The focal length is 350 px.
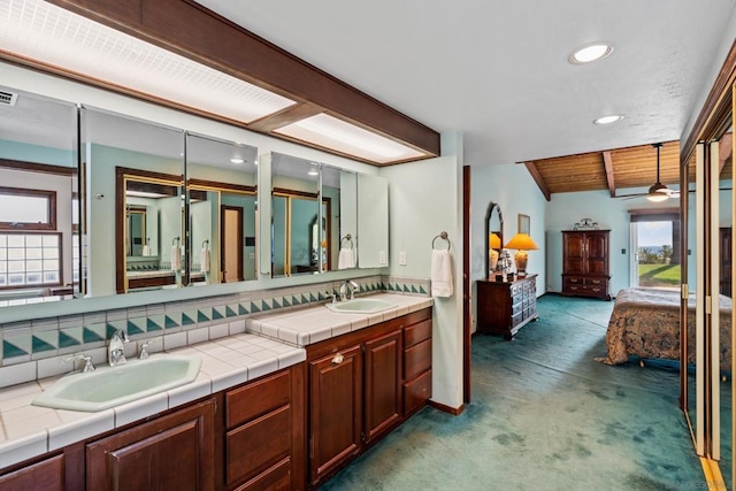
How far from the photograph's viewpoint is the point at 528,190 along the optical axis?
7.53m

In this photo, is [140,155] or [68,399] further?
[140,155]

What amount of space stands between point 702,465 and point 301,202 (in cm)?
308

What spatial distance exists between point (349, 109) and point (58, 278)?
1587 mm

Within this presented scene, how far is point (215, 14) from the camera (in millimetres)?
1328

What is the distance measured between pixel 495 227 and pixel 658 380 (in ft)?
9.67

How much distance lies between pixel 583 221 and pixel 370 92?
27.3 feet

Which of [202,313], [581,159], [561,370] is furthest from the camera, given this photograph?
[581,159]

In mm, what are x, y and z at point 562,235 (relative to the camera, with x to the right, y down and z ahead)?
(4773, -253, 8633)

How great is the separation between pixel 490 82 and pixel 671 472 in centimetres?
255

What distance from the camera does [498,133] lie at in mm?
2828

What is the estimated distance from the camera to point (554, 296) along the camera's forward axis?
8609 mm

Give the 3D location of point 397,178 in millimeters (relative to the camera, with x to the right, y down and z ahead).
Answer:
(265, -603, 3188)

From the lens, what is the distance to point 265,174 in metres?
2.31

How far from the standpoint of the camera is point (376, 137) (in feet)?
8.66

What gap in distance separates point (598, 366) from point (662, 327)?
0.78m

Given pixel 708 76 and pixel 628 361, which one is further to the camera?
pixel 628 361

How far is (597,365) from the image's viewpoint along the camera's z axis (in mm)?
3982

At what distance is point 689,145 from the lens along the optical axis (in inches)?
93.0

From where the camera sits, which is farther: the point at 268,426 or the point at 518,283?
the point at 518,283

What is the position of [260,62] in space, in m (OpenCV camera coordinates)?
(-0.46, -0.78, 1.50)

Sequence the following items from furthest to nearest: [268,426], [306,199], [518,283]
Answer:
[518,283]
[306,199]
[268,426]

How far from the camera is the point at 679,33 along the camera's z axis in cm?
146
